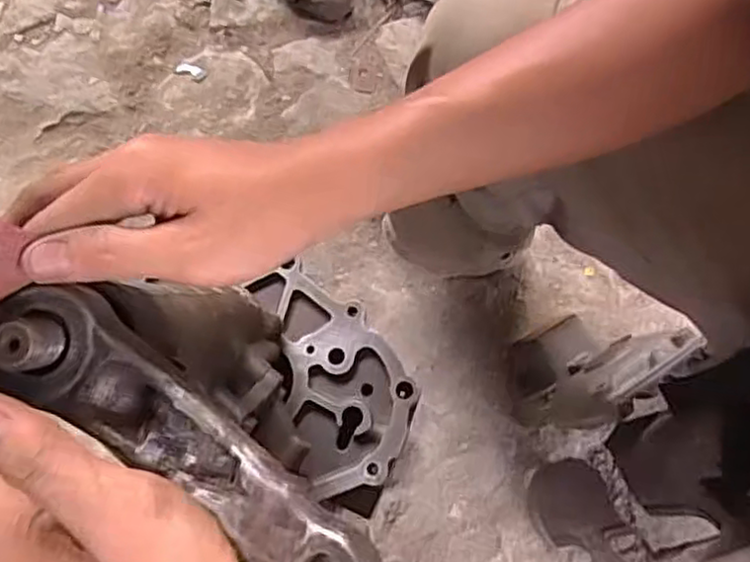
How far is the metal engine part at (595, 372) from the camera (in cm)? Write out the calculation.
Edges: (509, 357), (706, 357)
True size ≈ 20.1 cm
Size in pixels = 706 − 509 = 197 px
Focal length ≈ 670 px
Depth = focal length × true size / size in pixels = 670 × 20.1 / 197 = 68.4 cm
